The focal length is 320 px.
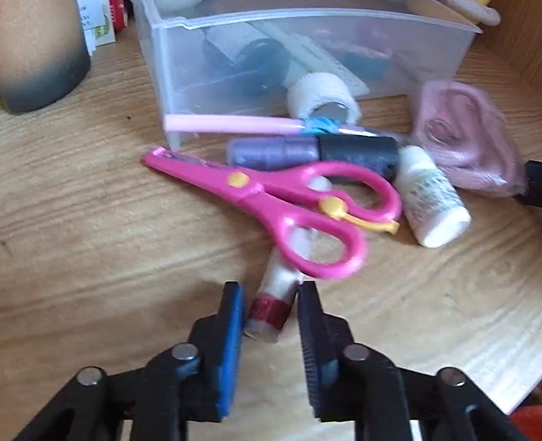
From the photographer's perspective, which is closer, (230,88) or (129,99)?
(230,88)

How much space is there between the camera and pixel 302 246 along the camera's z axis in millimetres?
129

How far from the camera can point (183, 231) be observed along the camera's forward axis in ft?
0.481

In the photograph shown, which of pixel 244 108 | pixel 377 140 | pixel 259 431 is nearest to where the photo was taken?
pixel 259 431

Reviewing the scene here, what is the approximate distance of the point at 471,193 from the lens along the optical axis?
0.179 meters

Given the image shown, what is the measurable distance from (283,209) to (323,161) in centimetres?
3.7

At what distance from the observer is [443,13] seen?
0.213 meters

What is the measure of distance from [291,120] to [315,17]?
5.8 cm

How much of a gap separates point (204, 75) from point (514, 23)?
484 mm

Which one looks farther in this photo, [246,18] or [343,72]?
[343,72]

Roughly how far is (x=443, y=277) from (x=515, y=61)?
0.435 metres

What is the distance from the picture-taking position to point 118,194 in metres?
0.154

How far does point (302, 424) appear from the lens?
0.341 feet

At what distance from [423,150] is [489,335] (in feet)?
0.349

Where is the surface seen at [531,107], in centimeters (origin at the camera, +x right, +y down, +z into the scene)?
(32.5, -13.9, 27.7)

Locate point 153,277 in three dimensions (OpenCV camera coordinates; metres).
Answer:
(-0.052, 0.025, 0.132)

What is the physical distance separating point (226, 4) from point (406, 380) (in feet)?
1.038

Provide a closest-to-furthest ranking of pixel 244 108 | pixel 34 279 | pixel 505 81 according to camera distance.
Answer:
pixel 34 279 < pixel 244 108 < pixel 505 81

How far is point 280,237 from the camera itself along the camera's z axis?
0.412 ft

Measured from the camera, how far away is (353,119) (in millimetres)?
174

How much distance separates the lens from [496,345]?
0.123m

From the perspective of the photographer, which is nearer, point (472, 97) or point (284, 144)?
point (284, 144)

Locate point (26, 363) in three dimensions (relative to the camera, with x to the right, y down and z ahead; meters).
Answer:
(-0.110, 0.065, 0.100)
